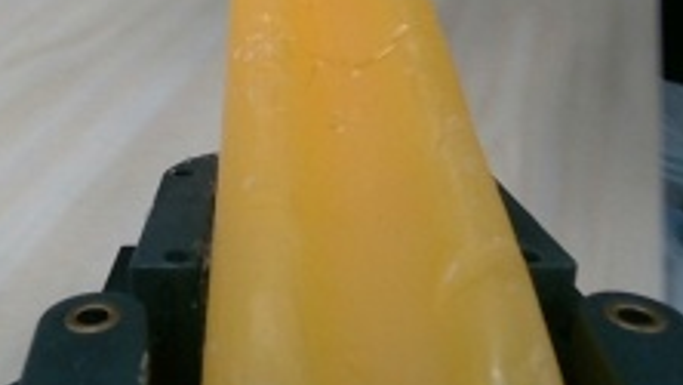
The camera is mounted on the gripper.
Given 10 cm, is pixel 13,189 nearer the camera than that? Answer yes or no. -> no
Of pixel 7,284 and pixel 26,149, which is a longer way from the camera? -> pixel 26,149
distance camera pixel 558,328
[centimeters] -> about 8.1 cm
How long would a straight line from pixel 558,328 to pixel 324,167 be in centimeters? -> about 3.3 cm
